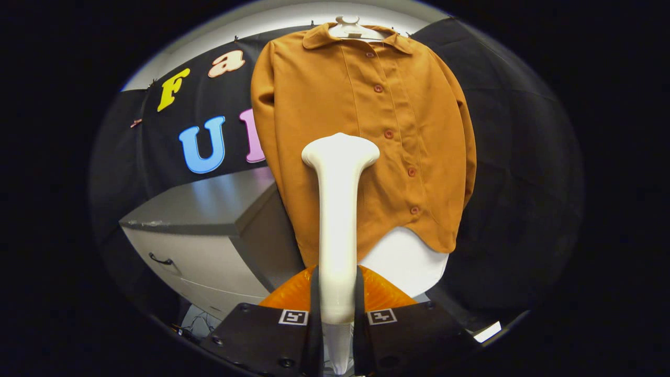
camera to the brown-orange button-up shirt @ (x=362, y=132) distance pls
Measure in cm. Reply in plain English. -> The brown-orange button-up shirt @ (x=362, y=132) lies at roughly 26 centimeters from the camera.
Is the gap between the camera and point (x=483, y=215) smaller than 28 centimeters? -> nope
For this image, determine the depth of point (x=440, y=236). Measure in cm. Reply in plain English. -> The camera is separated from point (x=440, y=236) by 31 centimeters.
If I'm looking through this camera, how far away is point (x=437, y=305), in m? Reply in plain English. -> Along the camera's viewing axis, point (x=437, y=305) is 0.06 meters out.
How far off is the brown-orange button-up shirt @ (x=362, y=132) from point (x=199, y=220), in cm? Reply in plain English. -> As the crow flies, point (x=199, y=220) to the brown-orange button-up shirt @ (x=362, y=132) is 28 centimeters.
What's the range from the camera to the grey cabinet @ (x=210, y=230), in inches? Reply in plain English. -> The depth of the grey cabinet @ (x=210, y=230) is 6 inches.
